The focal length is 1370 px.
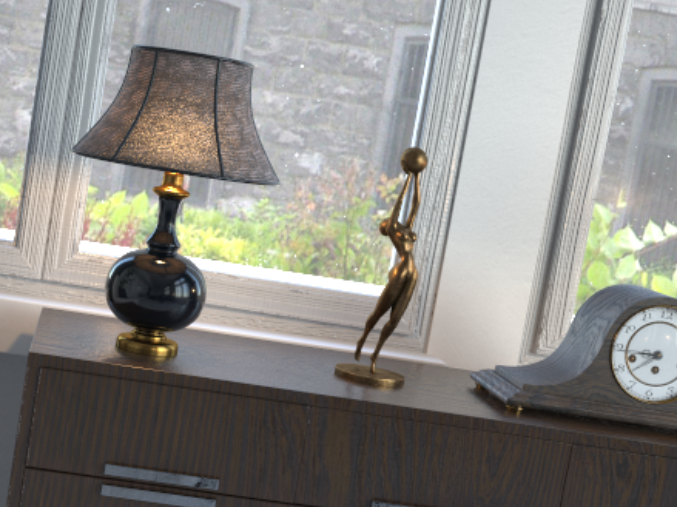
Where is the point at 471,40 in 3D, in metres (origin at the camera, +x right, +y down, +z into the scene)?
(0.21, -0.34, 2.21)

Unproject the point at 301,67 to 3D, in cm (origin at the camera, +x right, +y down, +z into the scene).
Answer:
(-6, -30, 219)

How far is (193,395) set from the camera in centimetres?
169

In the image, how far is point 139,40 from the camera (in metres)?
2.14

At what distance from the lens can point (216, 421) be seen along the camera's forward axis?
1.70 m

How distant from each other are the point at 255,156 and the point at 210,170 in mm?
89

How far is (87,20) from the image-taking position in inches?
82.5

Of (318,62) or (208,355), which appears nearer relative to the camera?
(208,355)

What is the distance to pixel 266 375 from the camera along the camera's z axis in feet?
5.86

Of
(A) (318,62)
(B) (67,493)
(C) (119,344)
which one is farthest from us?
(A) (318,62)

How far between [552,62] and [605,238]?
0.30 meters

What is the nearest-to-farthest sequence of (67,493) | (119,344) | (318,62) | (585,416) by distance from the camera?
(67,493), (119,344), (585,416), (318,62)

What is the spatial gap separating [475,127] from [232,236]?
0.43 metres

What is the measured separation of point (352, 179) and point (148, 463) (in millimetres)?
703

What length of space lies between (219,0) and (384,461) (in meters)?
0.82

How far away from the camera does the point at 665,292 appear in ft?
7.65

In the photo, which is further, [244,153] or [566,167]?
[566,167]

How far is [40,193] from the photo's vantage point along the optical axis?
2113 millimetres

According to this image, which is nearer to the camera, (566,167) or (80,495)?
(80,495)

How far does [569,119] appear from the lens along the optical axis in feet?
7.40

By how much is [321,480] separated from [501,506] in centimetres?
24

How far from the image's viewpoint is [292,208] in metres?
2.21

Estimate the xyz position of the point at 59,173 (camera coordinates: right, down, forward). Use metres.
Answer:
(-0.44, -0.13, 2.11)
